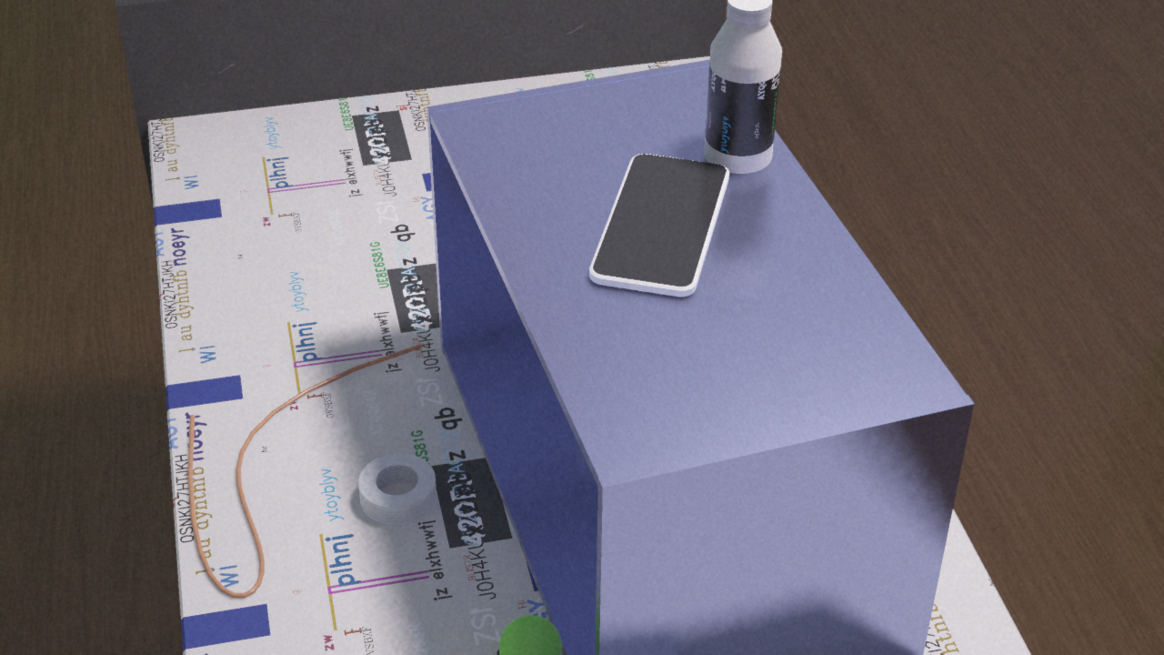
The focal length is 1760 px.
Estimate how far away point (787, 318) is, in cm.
113.2
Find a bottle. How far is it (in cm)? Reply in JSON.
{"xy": [743, 88], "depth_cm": 120.9}
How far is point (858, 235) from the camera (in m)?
2.80
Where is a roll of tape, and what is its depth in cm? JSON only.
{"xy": [397, 504], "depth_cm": 130.6}
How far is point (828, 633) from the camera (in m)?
1.17
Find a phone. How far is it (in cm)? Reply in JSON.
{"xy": [660, 226], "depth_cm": 119.3}
